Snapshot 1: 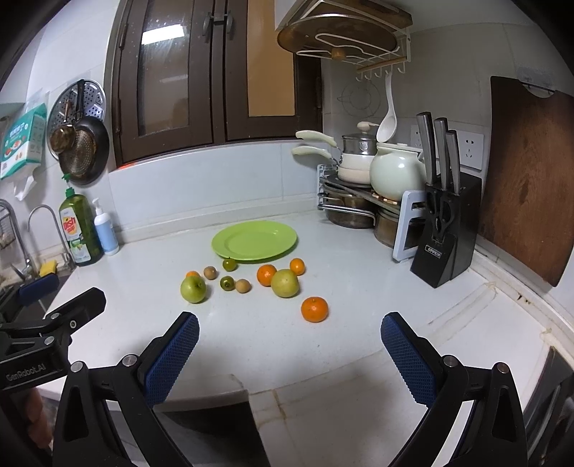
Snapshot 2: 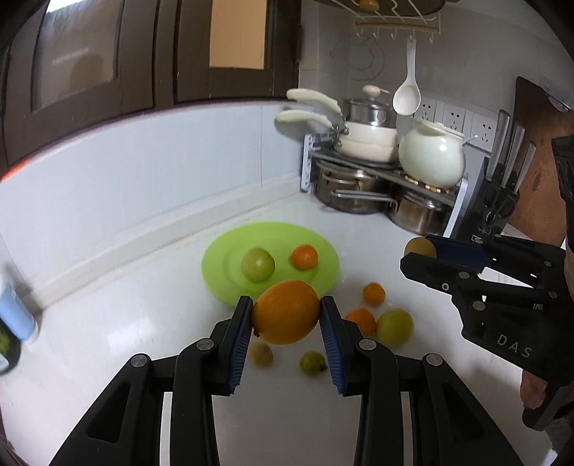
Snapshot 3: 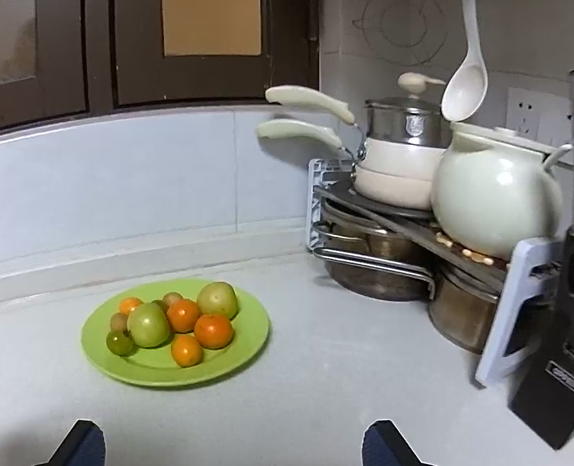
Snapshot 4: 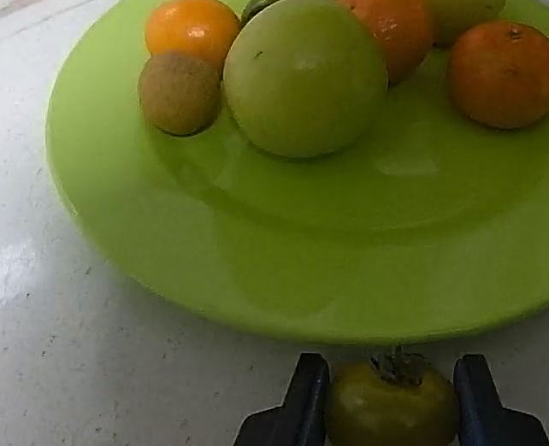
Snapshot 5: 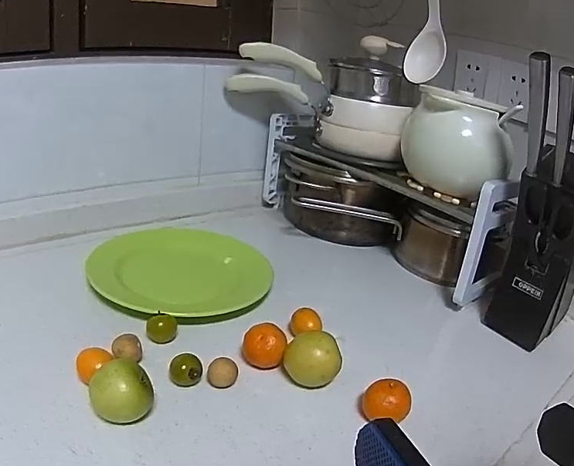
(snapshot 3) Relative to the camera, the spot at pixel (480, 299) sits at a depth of 42.7 centimeters.
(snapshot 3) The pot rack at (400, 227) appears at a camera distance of 47.9 centimeters.
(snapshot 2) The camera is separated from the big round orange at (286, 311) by 10.4 centimeters.
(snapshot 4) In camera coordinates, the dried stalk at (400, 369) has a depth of 10.5 centimeters.
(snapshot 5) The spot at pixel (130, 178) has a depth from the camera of 68.9 centimeters.
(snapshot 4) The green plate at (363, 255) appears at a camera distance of 14.0 centimeters.
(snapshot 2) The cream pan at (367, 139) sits 46.7 centimeters from the camera.
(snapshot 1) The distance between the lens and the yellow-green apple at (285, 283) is 37.2 centimeters.
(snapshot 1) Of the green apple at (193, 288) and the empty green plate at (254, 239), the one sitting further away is the empty green plate.
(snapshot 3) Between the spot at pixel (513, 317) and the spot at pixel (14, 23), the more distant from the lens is the spot at pixel (14, 23).
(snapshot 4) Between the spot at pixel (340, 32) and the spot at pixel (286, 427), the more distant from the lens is the spot at pixel (340, 32).
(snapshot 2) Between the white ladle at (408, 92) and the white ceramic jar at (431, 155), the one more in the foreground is the white ceramic jar.
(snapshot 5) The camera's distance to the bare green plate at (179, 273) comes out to 56.7 centimeters.
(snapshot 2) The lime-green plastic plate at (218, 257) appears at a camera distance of 36.8 centimeters.
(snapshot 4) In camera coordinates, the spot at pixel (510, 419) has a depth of 8.6 centimeters.
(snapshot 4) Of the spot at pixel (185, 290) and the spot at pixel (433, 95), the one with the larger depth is the spot at pixel (433, 95).
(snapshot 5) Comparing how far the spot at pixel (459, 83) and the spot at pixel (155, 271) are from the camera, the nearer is the spot at pixel (155, 271).
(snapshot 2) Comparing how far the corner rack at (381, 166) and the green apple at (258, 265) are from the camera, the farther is the corner rack.
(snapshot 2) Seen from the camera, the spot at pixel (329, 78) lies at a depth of 52.0 centimeters.
